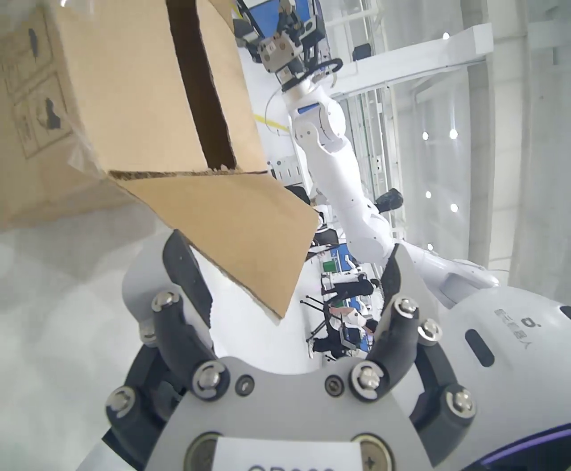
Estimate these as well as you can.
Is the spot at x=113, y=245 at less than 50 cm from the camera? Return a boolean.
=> True
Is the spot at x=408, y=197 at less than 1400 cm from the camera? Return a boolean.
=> True
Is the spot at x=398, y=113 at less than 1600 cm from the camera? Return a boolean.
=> True
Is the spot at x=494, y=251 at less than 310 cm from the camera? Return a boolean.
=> False
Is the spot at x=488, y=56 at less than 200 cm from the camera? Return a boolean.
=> False
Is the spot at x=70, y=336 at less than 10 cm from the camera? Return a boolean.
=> False
